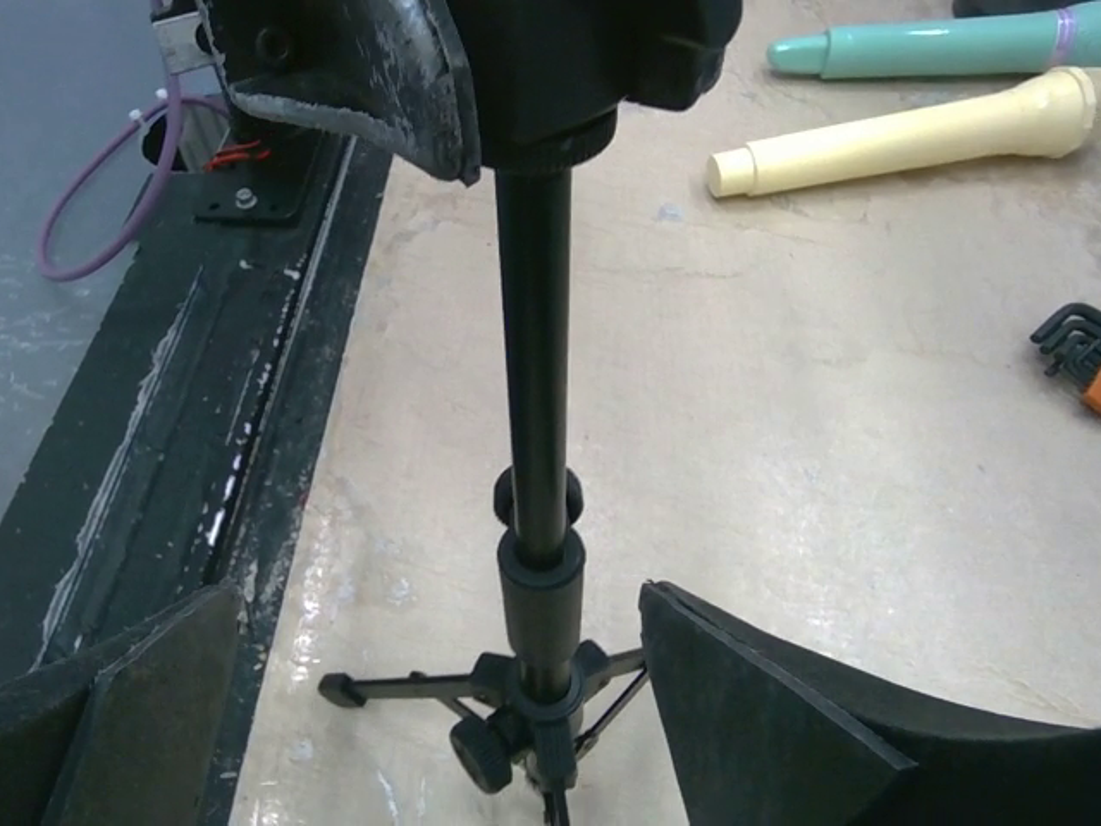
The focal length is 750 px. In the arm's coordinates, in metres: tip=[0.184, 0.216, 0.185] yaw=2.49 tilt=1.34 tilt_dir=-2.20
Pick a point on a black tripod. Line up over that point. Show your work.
Black tripod: pixel (535, 687)
Where the gripper would land: (467, 715)
Offset right in the image ≈ 0.019 m
Offset up in the image ≈ 0.001 m
Image right, in the arm's axes = (cos(yaw), sin(yaw)) = (cos(2.49), sin(2.49)) = (-0.795, 0.606)
Image up, in the arm's axes = (-sin(yaw), cos(yaw)) = (-0.606, -0.795)
Move = offset right × image right + offset up × image up = 0.019 × (-0.795, 0.606) + 0.001 × (-0.606, -0.795) = (-0.016, 0.011) m
Target = tip + move = (0.184, 0.216) + (-0.016, 0.011) = (0.168, 0.227) m
Length of the move = √((-0.016)² + 0.011²) = 0.019 m
Lined up before moving (within 0.02 m)? 0.019 < 0.02, so yes
